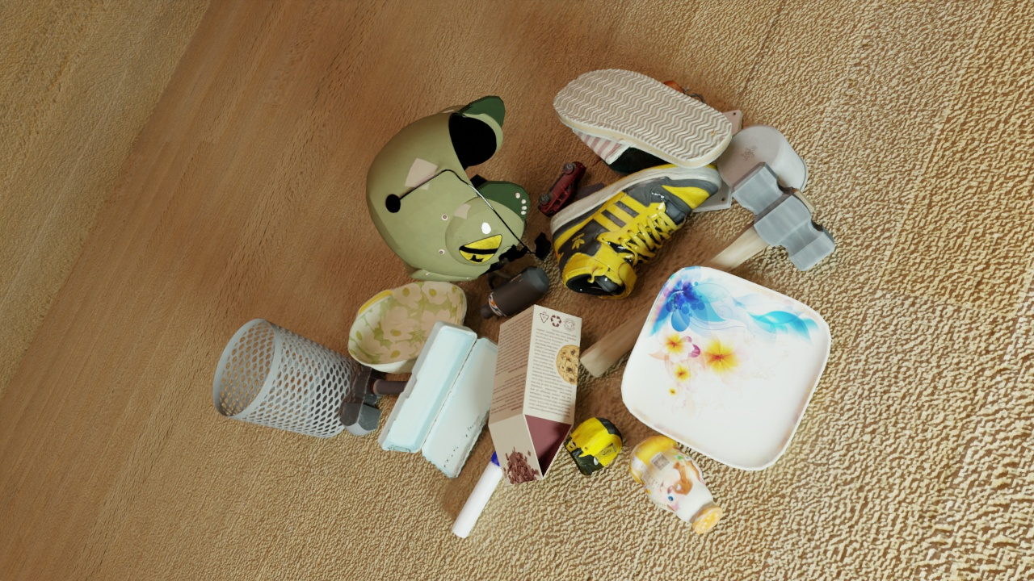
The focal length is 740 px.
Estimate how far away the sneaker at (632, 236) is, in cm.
92.0
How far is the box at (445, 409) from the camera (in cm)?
100.5
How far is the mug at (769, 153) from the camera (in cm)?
84.8
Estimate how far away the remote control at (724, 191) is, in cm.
93.7
